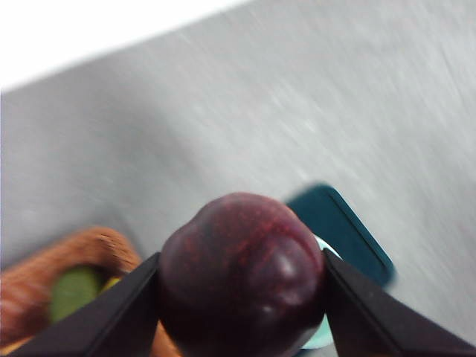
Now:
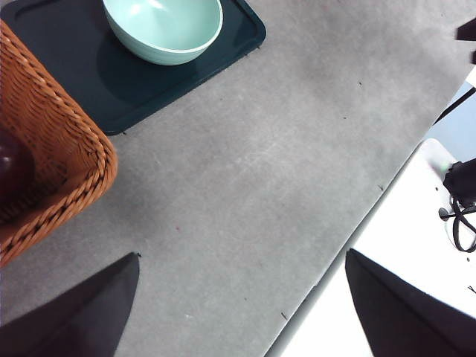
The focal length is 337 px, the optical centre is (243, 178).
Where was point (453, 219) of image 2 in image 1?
out of view
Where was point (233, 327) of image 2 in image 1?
out of view
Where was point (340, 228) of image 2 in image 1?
out of view
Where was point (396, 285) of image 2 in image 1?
on the gripper
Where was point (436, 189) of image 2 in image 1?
out of view
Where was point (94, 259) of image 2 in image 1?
out of view
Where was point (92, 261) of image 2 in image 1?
out of view
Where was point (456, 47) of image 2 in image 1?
out of view
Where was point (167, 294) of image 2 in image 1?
out of view
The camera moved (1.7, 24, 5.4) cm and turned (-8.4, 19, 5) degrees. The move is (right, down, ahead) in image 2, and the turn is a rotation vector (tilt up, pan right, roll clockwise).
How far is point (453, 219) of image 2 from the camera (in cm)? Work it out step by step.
In image 1: out of view, so can't triangulate
Depth by eye ≈ 48.1 cm
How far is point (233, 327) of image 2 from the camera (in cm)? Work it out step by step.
In image 1: out of view, so can't triangulate
Depth by eye ≈ 32.4 cm
